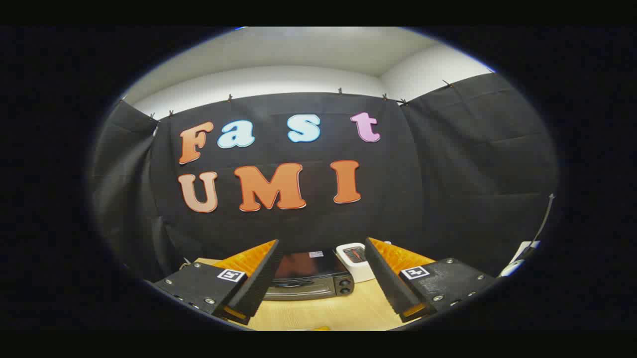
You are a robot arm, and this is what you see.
Determine whether the spot at (299, 124) is positioned farther from the camera than the spot at (382, 300). Reply YES or NO.
Answer:
YES
What's the camera depth reading for the spot at (378, 229), in inches?
Answer:
40.7 inches
What is the depth value of the spot at (336, 147), in inches?
Answer:
40.0 inches
Please determine how far apart the spot at (392, 214) and the spot at (378, 229) are. I need it in inches.
Answer:
6.5 inches
How far from the camera would you say the spot at (335, 160) is, in inches?
Answer:
39.7 inches
How far back from the lens is the spot at (392, 214), in inches?
Answer:
41.8 inches
How far is the spot at (299, 124) from the spot at (280, 194), in inches?
Answer:
20.8 inches
